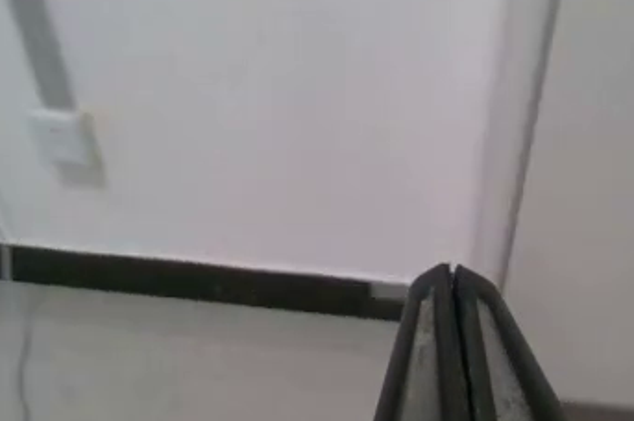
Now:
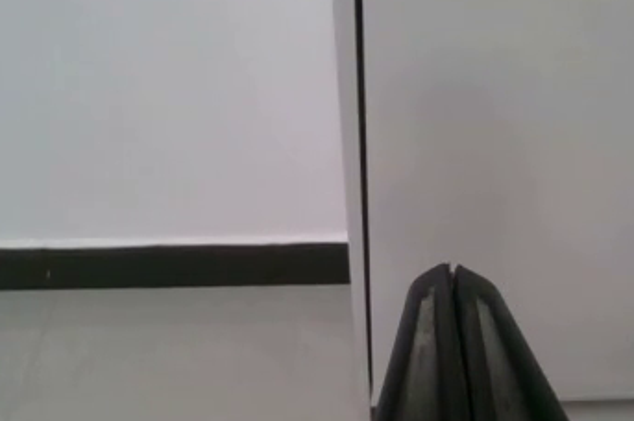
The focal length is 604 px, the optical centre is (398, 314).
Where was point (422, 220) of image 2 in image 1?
[554, 230]
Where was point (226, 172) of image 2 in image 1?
[379, 221]
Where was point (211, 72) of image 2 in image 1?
[387, 146]
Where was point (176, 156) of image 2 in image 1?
[346, 204]
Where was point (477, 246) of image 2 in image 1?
[588, 254]
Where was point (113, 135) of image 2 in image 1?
[305, 185]
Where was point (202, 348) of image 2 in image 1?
[335, 357]
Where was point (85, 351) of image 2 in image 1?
[244, 348]
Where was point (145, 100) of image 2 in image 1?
[335, 161]
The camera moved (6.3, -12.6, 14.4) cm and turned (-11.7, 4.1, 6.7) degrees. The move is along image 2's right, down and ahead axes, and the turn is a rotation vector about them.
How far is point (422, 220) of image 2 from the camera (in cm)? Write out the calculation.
Match in image 1: (554, 230)
Lens distortion: small
With the camera's turn undone = (554, 230) rotated by (11.7, -4.1, -6.7) degrees = (497, 85)
Parallax in y = 85 − 220 = -135 px
Pixels from centre = 85 − 314 = -229 px
Depth = (focal length × move down − pixels from centre × move ahead) ÷ parallax = (604 × (-12.6) − (-229) × 14.4) ÷ (-135) = (-7610.4 − (-3297.6)) ÷ (-135) = -4312.8 ÷ (-135) = 31.9 cm
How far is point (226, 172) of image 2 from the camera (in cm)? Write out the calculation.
Match in image 1: (379, 221)
Lens distortion: small
With the camera's turn undone = (379, 221) rotated by (11.7, -4.1, -6.7) degrees = (314, 94)
Parallax in x = 314 − 226 = 88 px
Pixels from centre = 314 − 398 = -84 px
Depth = (focal length × move right − pixels from centre × move ahead) ÷ parallax = (604 × 6.3 − (-84) × 14.4) ÷ 88 = (3805.2 − (-1209.6)) ÷ 88 = 5014.8 ÷ 88 = 57.0 cm
